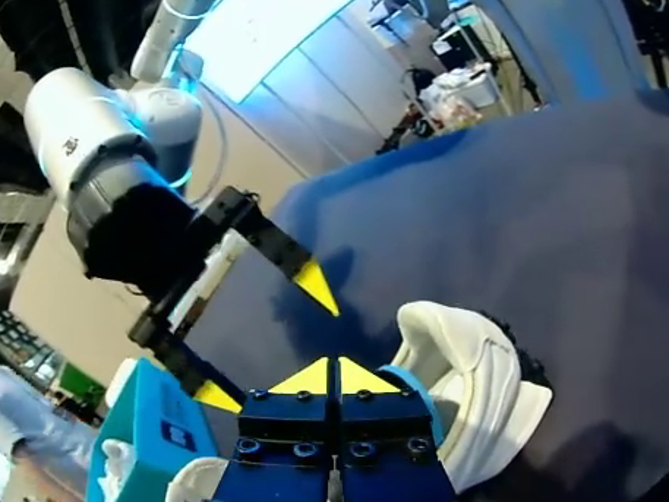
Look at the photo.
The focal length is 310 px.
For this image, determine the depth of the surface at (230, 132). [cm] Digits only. 194.8
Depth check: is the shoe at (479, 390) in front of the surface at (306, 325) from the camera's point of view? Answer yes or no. Yes
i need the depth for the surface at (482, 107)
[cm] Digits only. 197.3
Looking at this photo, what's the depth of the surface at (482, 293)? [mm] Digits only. 264
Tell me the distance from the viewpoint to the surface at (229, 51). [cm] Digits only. 155.6
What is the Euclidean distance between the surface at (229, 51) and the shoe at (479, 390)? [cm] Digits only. 206.4
